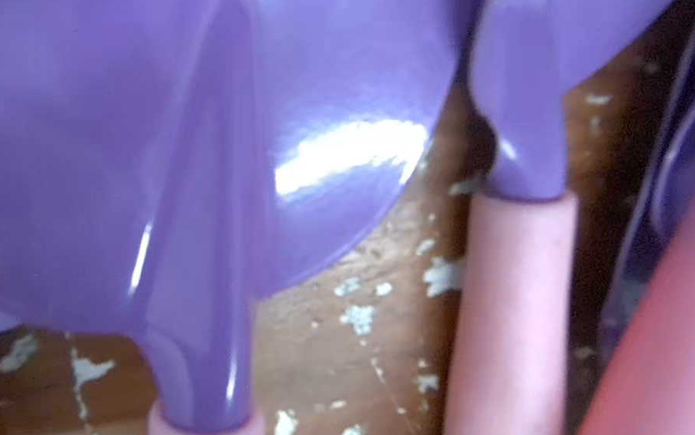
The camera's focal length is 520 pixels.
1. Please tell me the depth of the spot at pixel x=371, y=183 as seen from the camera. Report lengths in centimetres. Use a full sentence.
The camera sees the spot at pixel x=371, y=183 at a depth of 8.9 centimetres.
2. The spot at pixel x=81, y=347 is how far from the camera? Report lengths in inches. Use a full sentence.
The estimated depth of the spot at pixel x=81, y=347 from the camera is 3.7 inches.
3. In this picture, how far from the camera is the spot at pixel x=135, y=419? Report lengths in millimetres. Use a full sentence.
From where the picture was taken, the spot at pixel x=135, y=419 is about 106 millimetres away.
